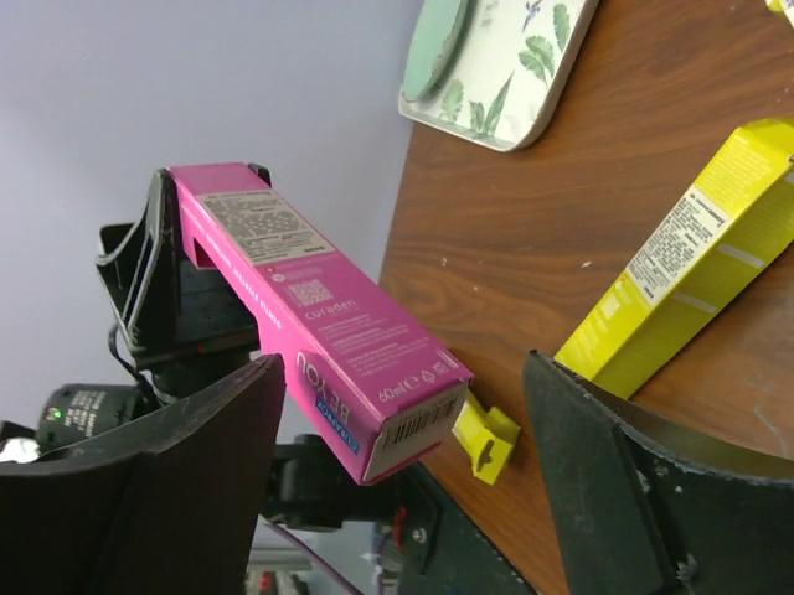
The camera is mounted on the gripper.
The Euclidean distance from the gripper fingertips to the pink toothpaste carton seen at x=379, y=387 is 1.8 cm.
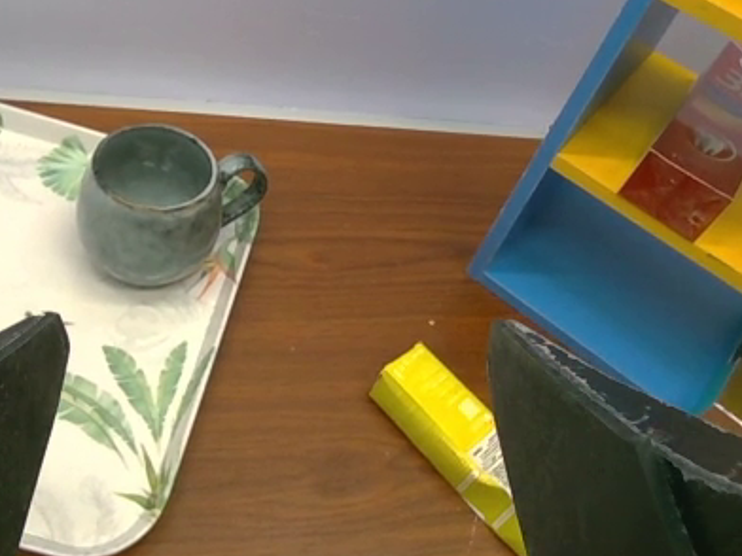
The Euclidean distance from the gripper fingertips to the yellow toothpaste seen at x=423, y=398 is 34.4 cm.
